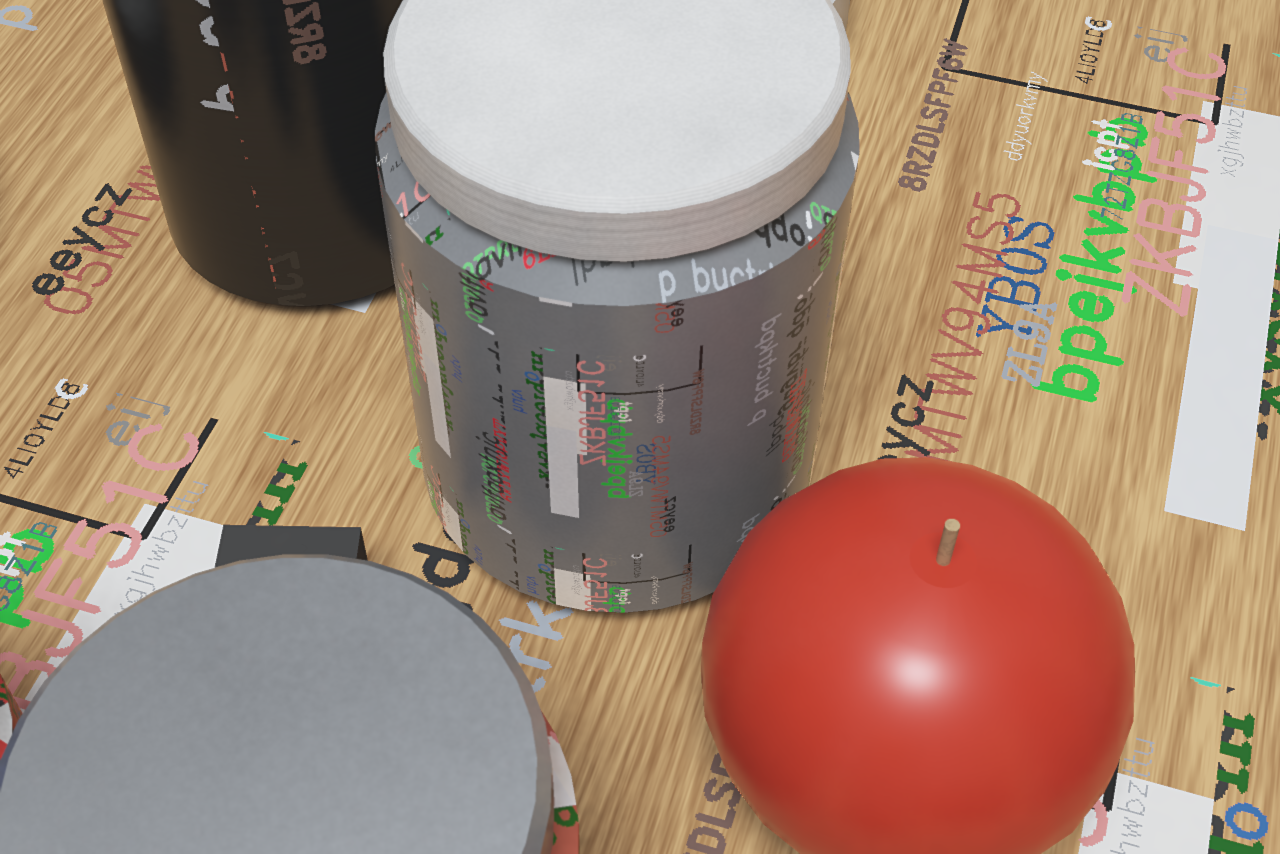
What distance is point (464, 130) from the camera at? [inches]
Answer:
11.1 inches
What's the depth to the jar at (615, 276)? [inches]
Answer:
11.2 inches
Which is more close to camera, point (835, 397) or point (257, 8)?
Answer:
Point (257, 8)
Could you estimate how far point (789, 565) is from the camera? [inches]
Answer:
11.6 inches
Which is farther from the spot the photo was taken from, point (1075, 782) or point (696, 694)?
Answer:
Point (696, 694)
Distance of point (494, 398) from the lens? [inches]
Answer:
12.3 inches
